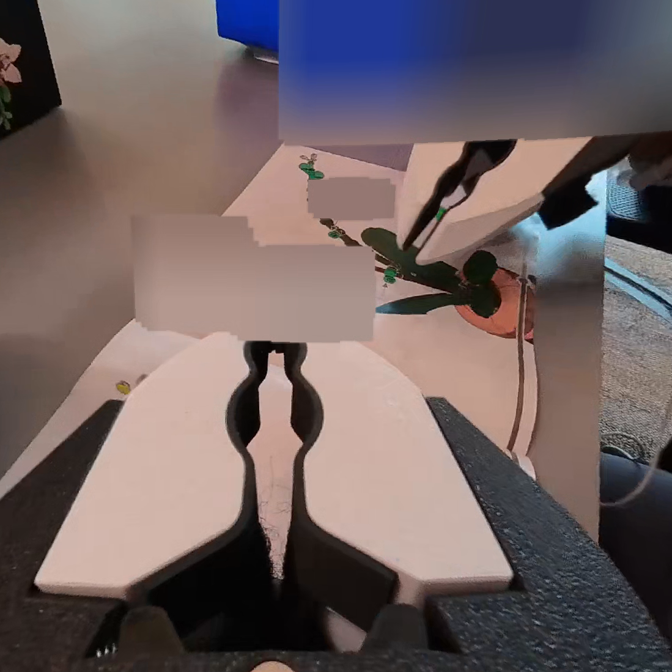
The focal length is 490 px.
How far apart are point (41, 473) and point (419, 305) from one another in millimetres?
205

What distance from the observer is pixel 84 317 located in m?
0.213

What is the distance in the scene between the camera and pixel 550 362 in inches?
9.62

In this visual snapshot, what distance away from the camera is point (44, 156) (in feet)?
0.967

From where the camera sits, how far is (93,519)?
0.067 metres

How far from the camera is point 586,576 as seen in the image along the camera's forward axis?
68 mm

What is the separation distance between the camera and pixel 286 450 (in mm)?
185

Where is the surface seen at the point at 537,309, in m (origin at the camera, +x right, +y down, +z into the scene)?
(0.099, -0.012, 0.269)

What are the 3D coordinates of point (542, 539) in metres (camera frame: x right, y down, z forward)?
(0.028, 0.029, 0.072)

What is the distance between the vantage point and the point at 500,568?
6.7 cm

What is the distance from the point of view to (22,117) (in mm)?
309

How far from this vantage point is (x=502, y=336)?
250 mm

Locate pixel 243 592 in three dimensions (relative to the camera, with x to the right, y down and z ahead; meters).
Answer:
(-0.030, 0.080, 0.148)
